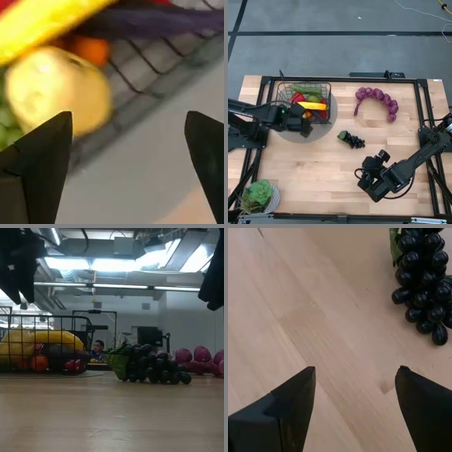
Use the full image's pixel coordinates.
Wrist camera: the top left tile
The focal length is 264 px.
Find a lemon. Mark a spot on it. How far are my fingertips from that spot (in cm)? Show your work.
Where the fingertips would meet: at (126, 126), depth ≈ 11.0 cm
Lemon: at (57, 87), depth ≈ 15.6 cm
Forward = object depth - fingertip depth = 15.6 - 11.0 = 4.6 cm
Right of the fingertips ≈ -3.7 cm
Down from the fingertips ≈ -1.5 cm
Total distance = √(forward² + right² + down²) = √(4.6² + (-3.7)² + (-1.5)²) = 6.1 cm
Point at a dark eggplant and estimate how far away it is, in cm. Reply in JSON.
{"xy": [165, 19], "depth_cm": 20.7}
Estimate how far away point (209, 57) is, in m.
0.26
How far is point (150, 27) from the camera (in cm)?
21.4
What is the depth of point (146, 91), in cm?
25.9
